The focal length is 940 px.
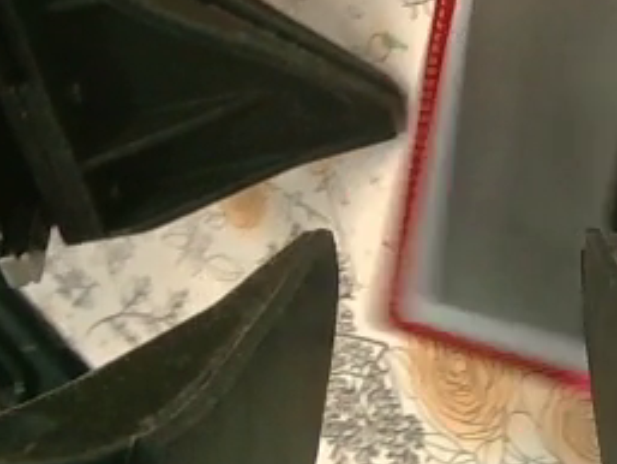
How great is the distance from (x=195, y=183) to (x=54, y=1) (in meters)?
0.060

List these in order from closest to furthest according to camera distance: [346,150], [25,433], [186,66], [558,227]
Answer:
[25,433]
[558,227]
[186,66]
[346,150]

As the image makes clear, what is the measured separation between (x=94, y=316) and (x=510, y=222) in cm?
25.5

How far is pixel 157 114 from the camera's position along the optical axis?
230 mm

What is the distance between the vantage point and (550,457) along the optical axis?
0.228m

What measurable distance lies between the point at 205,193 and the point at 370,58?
6.0 centimetres

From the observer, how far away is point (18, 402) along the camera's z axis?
1.567 feet

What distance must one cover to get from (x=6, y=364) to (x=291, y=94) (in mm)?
304

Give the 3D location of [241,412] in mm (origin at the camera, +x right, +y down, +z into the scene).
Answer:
(-6, 16, 88)

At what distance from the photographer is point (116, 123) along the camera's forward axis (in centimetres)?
22.9

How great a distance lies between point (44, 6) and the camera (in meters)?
0.203

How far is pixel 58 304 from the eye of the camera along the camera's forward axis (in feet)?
1.448

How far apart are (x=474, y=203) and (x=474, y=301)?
2.2 cm

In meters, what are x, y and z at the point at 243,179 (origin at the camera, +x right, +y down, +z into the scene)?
(-0.016, -0.014, 0.243)

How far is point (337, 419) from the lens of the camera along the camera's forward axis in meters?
0.293

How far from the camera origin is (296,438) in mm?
112

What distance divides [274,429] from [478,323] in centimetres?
11.5

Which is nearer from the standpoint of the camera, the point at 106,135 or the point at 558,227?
the point at 558,227

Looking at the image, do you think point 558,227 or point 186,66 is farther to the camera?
point 186,66

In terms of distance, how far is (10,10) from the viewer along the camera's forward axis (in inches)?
7.73

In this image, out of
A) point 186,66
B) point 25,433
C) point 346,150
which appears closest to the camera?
point 25,433

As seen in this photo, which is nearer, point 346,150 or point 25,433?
point 25,433

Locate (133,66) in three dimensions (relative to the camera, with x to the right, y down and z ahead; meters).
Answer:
(-0.039, -0.038, 0.222)
